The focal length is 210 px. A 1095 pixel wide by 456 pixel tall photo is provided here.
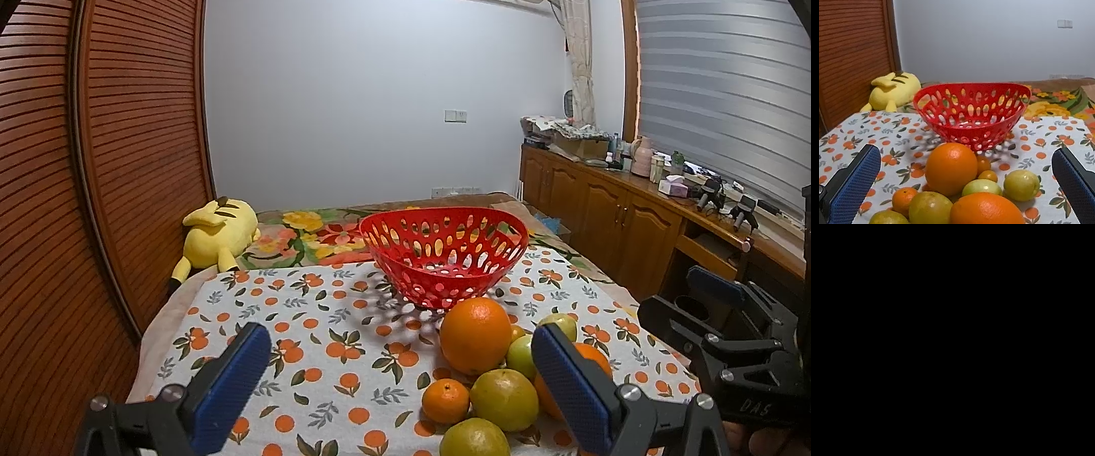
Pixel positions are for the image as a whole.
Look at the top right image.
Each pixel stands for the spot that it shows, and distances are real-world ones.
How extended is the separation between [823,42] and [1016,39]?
1.86 meters

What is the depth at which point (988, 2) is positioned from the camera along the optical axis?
6.456 feet

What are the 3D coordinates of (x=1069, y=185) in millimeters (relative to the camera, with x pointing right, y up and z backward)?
(55, -39, -89)

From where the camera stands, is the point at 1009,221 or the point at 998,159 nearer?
the point at 1009,221

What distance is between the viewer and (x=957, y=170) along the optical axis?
0.29m

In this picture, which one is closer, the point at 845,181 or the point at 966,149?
the point at 845,181

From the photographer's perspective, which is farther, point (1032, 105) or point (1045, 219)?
point (1032, 105)

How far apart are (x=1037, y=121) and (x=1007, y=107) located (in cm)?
9.2

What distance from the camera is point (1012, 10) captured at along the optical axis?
76.43 inches

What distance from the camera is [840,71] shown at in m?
0.97

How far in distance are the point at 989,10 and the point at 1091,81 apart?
1.28 metres

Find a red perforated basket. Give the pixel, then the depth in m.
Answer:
(971,111), 0.543 m

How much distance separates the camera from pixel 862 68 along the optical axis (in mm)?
1139

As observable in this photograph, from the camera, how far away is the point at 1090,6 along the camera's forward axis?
5.462ft

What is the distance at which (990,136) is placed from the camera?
36.7cm

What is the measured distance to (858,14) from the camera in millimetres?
1037

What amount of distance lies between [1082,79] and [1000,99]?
1275 millimetres

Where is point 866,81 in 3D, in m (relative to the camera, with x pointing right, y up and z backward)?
(-0.560, 0.174, -1.190)
